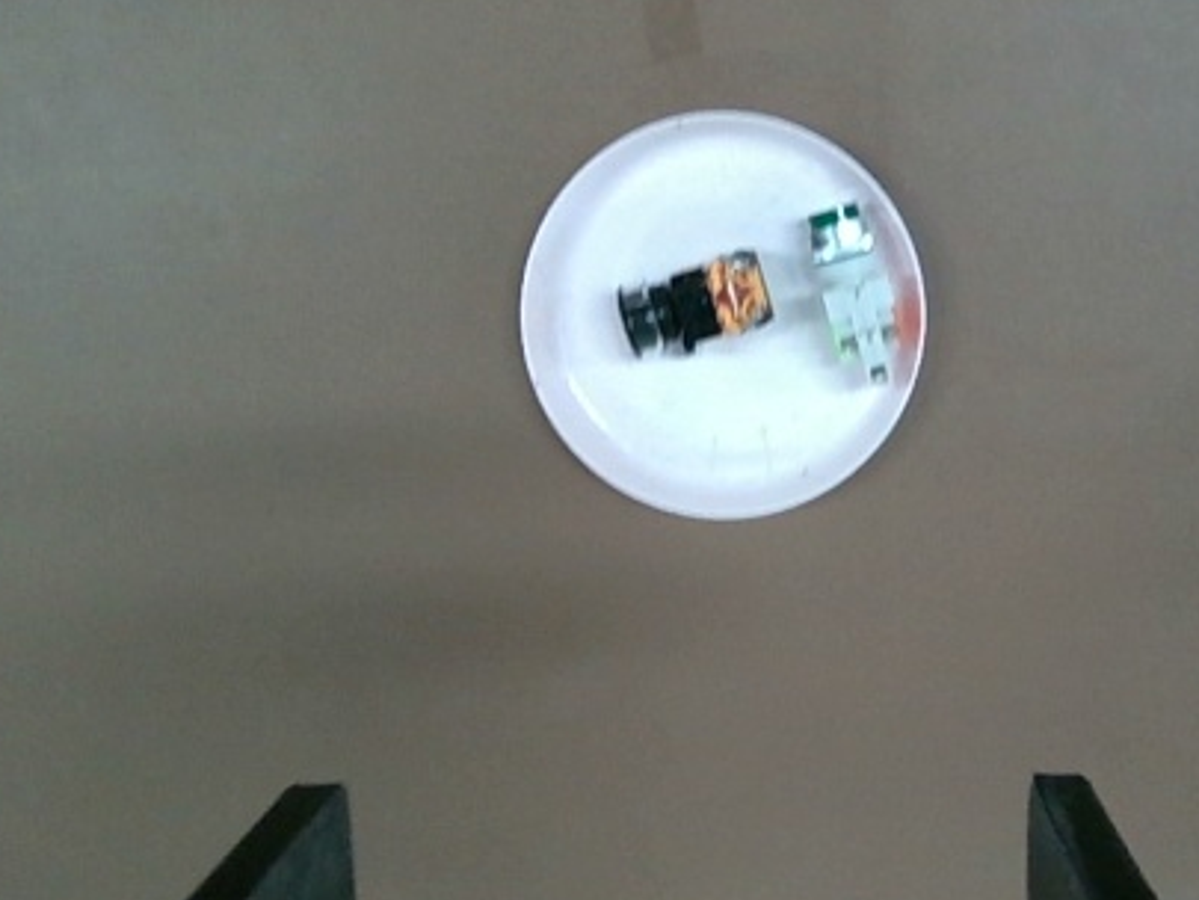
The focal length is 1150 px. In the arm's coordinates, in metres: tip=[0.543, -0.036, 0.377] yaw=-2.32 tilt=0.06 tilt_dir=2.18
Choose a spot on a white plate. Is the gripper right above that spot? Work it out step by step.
White plate: pixel (738, 430)
Spot straight below the gripper: (759, 380)
Offset right in the image: about -0.011 m
Offset up in the image: about -0.024 m
Image right, in the arm's axes = (cos(yaw), sin(yaw)) = (cos(-2.32), sin(-2.32)) = (-0.681, -0.732)
Image up, in the arm's axes = (-sin(yaw), cos(yaw)) = (0.732, -0.681)
Move = offset right * image right + offset up * image up = -0.011 * (-0.681, -0.732) + (-0.024) * (0.732, -0.681) = (-0.010, 0.024) m
Target = tip + move = (0.543, -0.036) + (-0.010, 0.024) = (0.533, -0.012) m
Distance to move = sqrt((-0.010)^2 + 0.024^2) = 0.026 m
Lined up (within 0.02 m)? 0.026 >= 0.02, so no
